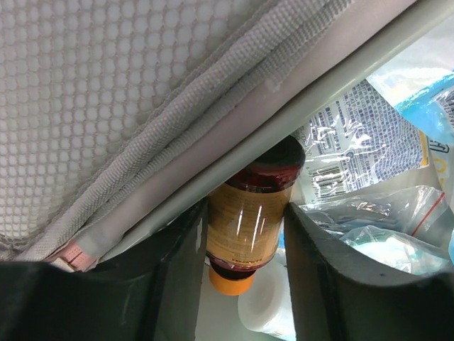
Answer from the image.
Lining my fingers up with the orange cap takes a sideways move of 0.006 m left.
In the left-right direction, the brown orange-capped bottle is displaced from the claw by 0.003 m right.
